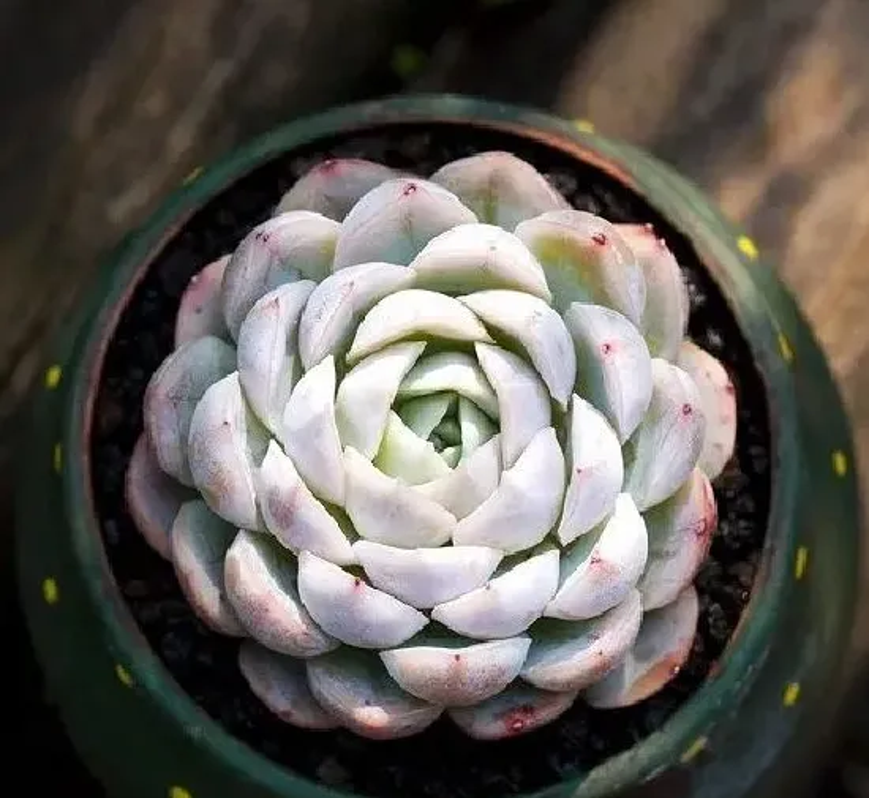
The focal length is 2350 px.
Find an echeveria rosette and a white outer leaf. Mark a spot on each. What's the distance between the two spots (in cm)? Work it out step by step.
Echeveria rosette: at (436, 451), depth ≈ 31.3 cm
White outer leaf: at (427, 571), depth ≈ 29.7 cm
Difference across the image ≈ 1.5 cm
Depth difference = 31.3 - 29.7 = 1.6 cm
Straight-line distance = sqrt(difference across the image^2 + depth difference^2) = sqrt(1.5^2 + 1.6^2) = 2.2 cm
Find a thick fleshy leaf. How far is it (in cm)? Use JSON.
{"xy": [272, 351], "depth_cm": 30.9}
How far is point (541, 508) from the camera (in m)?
0.299
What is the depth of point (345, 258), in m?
0.319
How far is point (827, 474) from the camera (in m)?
0.364
